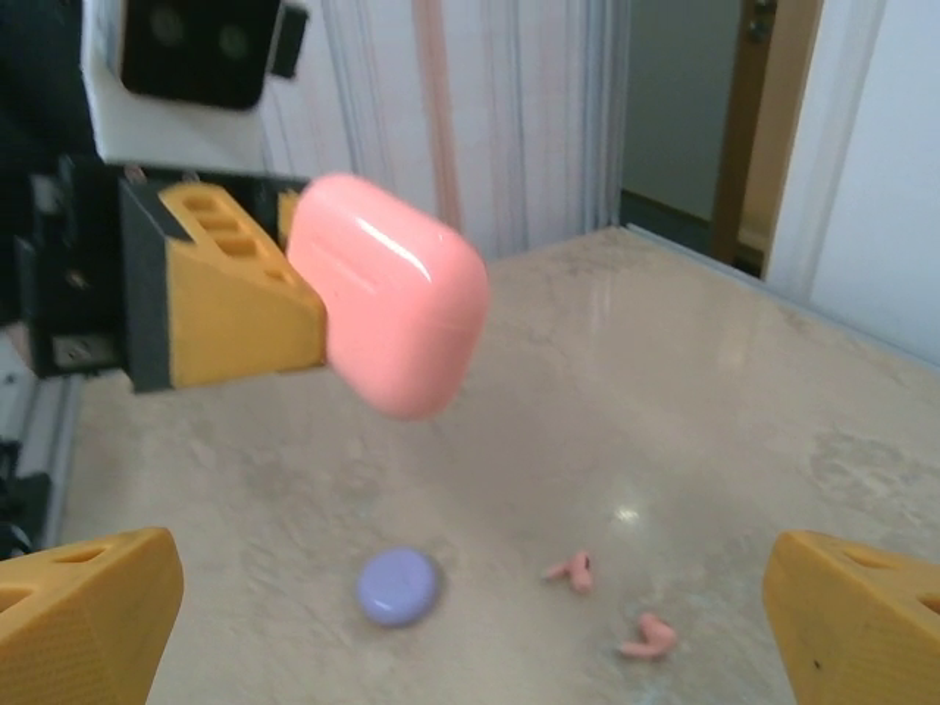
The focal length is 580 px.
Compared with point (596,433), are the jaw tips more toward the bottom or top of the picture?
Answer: bottom
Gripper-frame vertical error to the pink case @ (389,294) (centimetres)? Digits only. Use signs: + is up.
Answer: 3.3
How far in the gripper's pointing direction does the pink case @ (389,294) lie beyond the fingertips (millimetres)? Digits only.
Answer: 39
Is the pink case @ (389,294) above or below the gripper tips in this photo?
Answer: above
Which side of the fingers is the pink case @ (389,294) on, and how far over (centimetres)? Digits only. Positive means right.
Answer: -1.7
